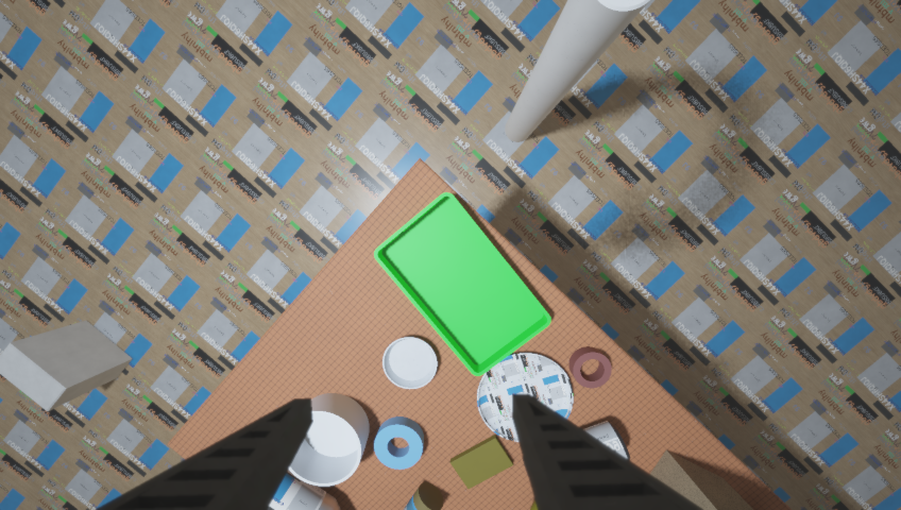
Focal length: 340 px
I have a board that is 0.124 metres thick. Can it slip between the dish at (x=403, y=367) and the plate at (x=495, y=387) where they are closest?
no
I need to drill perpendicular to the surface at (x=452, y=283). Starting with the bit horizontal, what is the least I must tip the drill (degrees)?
90 degrees
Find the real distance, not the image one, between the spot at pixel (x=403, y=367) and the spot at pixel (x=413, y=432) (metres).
0.093 metres
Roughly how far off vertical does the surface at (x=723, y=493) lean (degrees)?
0 degrees
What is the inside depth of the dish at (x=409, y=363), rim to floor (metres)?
0.011 metres
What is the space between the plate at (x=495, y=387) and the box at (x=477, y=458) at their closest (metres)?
0.007 metres
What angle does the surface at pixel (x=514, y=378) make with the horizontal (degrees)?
0 degrees
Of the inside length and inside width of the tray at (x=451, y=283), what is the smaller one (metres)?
0.121 metres
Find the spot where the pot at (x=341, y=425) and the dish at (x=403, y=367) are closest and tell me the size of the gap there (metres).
0.066 metres
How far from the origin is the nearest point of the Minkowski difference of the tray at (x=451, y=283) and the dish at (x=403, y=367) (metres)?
0.025 metres
